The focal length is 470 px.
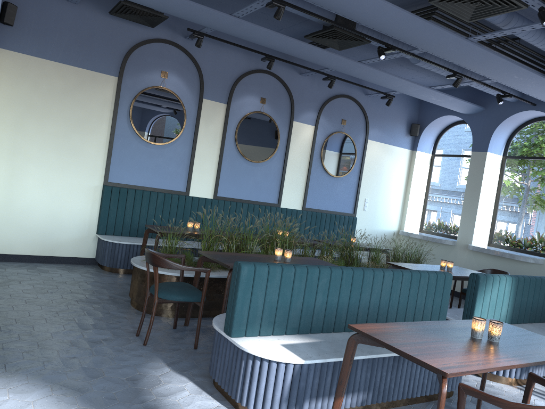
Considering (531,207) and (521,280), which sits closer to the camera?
(521,280)

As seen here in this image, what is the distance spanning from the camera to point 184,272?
487cm

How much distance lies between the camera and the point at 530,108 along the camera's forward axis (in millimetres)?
7865

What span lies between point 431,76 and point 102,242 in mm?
6322

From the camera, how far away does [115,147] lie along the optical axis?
672 centimetres

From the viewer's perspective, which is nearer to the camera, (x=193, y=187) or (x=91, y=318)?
(x=91, y=318)

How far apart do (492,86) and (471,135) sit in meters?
1.88

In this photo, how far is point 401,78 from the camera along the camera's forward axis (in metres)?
7.38

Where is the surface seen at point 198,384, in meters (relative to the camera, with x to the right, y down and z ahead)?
(-0.53, 1.29, 3.39)

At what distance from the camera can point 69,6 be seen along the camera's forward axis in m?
6.22

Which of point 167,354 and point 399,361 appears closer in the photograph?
point 399,361

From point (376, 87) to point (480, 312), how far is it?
18.7 feet

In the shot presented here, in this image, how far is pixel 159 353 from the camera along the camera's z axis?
12.6 feet

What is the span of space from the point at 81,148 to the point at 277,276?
437cm

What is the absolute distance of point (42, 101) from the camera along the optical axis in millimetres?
6174

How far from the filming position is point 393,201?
384 inches

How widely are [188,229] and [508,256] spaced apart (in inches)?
202

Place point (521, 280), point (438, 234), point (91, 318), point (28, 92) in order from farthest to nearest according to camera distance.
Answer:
point (438, 234), point (28, 92), point (521, 280), point (91, 318)

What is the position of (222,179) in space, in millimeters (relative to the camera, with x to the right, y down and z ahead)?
(-808, -410, 7662)

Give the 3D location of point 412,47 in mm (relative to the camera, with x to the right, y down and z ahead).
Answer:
(1954, -2192, 6577)

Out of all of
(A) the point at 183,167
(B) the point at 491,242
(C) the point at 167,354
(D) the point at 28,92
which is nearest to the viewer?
(C) the point at 167,354

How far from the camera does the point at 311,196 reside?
28.3 feet

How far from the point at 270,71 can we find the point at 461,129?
13.9 ft
